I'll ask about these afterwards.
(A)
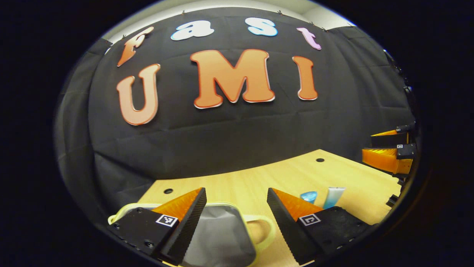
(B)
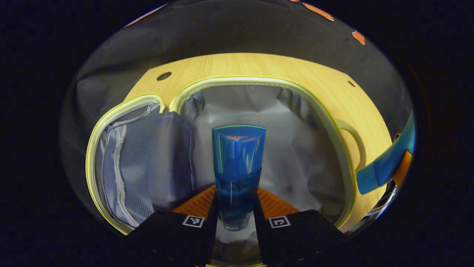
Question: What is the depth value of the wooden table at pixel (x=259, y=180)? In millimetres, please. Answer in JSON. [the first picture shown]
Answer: {"estimate_mm": 567}

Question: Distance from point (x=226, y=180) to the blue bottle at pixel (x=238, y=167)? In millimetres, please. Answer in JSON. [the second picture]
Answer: {"estimate_mm": 21}

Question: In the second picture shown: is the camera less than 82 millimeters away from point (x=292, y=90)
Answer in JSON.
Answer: {"estimate": false}

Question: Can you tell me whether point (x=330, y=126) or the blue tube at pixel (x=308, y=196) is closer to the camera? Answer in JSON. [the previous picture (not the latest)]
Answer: {"estimate": "blue tube at pixel (x=308, y=196)"}

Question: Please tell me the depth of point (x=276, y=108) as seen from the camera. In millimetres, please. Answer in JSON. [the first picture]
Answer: {"estimate_mm": 603}

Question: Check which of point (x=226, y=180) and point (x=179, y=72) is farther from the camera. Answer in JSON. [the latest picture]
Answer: {"estimate": "point (x=179, y=72)"}

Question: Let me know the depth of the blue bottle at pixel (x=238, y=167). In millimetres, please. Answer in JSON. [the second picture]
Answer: {"estimate_mm": 90}

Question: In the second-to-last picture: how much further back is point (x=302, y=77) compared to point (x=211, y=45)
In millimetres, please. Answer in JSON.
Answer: {"estimate_mm": 124}

